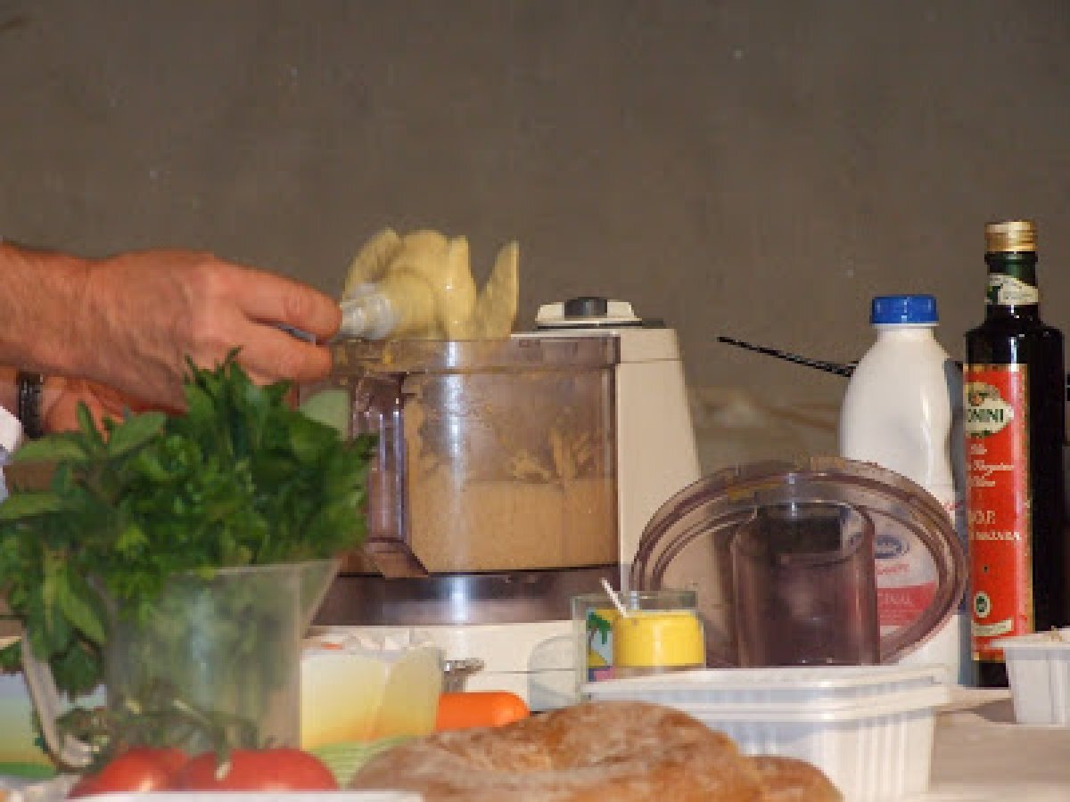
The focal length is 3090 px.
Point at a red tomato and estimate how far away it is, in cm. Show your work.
Location: (258, 772)
Opposite edges: (178, 772), (331, 772)
Size in the image = 331 − 178 = 153 px
Actual size ≈ 6.7 cm
Depth = focal length × actual size ÷ size in the image = 3090 × 6.7 ÷ 153 = 135.3 cm
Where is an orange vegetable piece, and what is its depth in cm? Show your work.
Location: (480, 709)
Opposite edges: (439, 712), (526, 706)
Size in the image = √((526 − 439)² + (712 − 706)²) = 87 px
Actual size ≈ 4.8 cm
Depth = focal length × actual size ÷ size in the image = 3090 × 4.8 ÷ 87 = 170.5 cm
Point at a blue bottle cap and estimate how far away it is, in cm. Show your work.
Location: (903, 309)
Opposite edges: (870, 310), (935, 309)
Size in the image = √((935 − 870)² + (310 − 309)²) = 65 px
Actual size ≈ 4.4 cm
Depth = focal length × actual size ÷ size in the image = 3090 × 4.4 ÷ 65 = 209.2 cm
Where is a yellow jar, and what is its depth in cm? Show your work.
Location: (657, 642)
Opposite edges: (613, 645), (703, 637)
Size in the image = √((703 − 613)² + (645 − 637)²) = 90 px
Actual size ≈ 5.2 cm
Depth = focal length × actual size ÷ size in the image = 3090 × 5.2 ÷ 90 = 178.5 cm
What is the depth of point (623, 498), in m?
2.091
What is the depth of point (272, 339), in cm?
170.3
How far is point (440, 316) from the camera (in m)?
2.026
